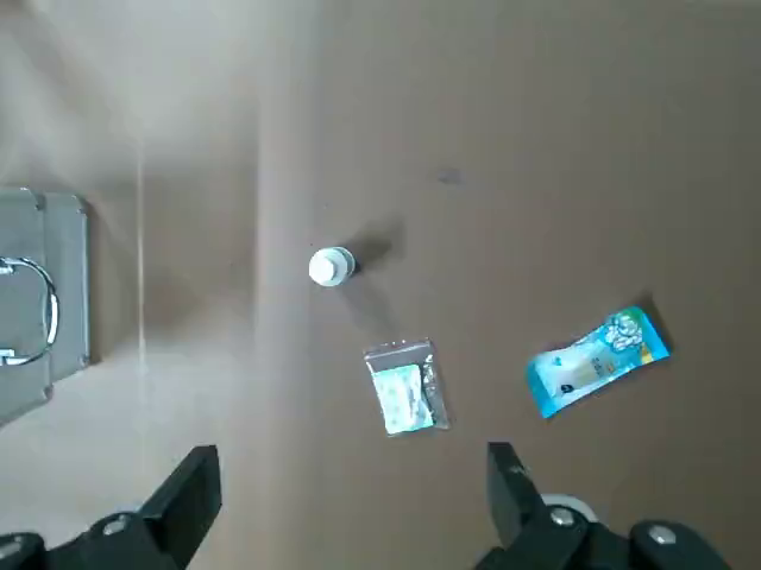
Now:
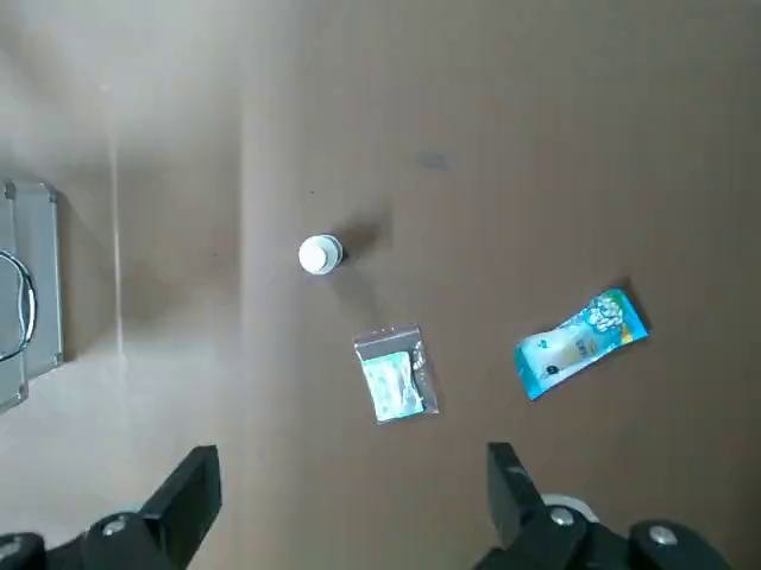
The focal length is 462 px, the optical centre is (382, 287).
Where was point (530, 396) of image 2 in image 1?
[544, 414]
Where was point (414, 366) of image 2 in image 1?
[424, 379]
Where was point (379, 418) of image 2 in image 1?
[389, 431]
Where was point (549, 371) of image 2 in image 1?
[564, 389]
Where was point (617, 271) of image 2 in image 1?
[637, 290]
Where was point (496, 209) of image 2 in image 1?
[510, 223]
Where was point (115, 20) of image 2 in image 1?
[144, 41]
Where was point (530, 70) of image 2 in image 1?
[547, 83]
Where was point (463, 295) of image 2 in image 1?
[475, 309]
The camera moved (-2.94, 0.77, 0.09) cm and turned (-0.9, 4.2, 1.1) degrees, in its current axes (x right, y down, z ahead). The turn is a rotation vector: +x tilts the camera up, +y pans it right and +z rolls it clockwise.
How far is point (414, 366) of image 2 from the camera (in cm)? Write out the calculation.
Same point in image 1: (424, 379)
Lens distortion: small
With the camera's turn undone = (424, 379) rotated by (0.9, -4.2, -1.1) degrees = (392, 371)
Shift in x = 392 - 414 = -22 px
Pixels from centre = 392 - 382 = 10 px
Depth = (focal length * move right - pixels from centre * move ahead) / shift = (462 * (-2.94) - 10 * 0.09) / (-22) = (-1358.28 - 0.9) / (-22) = -1359.18 / (-22) = 61.8 cm
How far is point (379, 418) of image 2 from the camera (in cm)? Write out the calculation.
Same point in image 1: (389, 431)
Lens distortion: small
With the camera's turn undone = (389, 431) rotated by (0.9, -4.2, -1.1) degrees = (358, 423)
Shift in x = 358 - 379 = -21 px
Pixels from centre = 358 - 382 = -24 px
Depth = (focal length * move right - pixels from centre * move ahead) / shift = (462 * (-2.94) - (-24) * 0.09) / (-21) = (-1358.28 - (-2.16)) / (-21) = -1356.12 / (-21) = 64.6 cm
